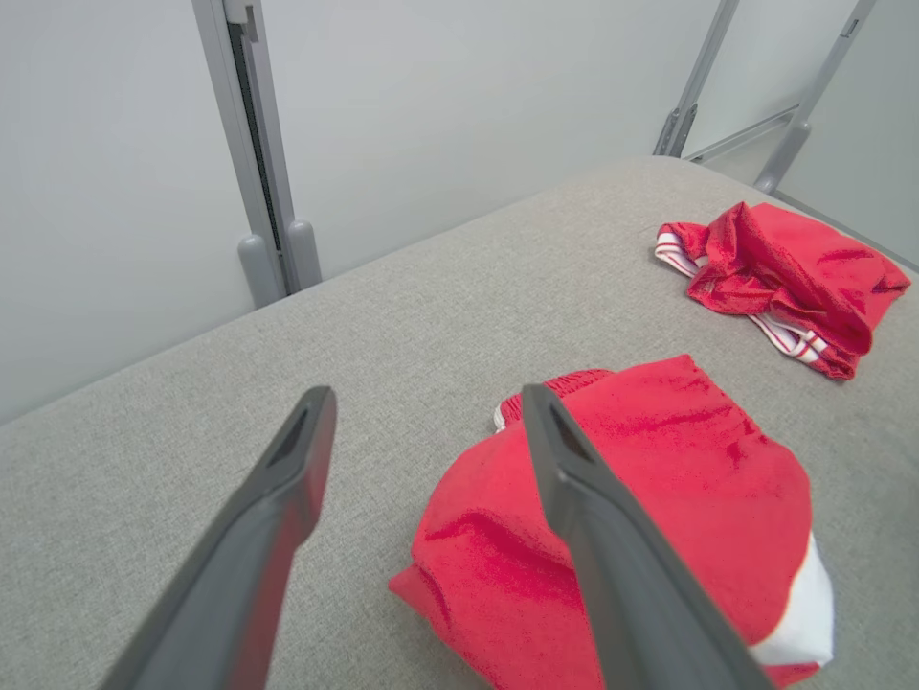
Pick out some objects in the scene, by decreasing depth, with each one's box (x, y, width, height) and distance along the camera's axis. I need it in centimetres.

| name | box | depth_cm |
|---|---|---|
| red cloth garment | [655, 202, 255, 178] | 35.7 |
| red cloth garment | [390, 356, 442, 334] | 19.0 |

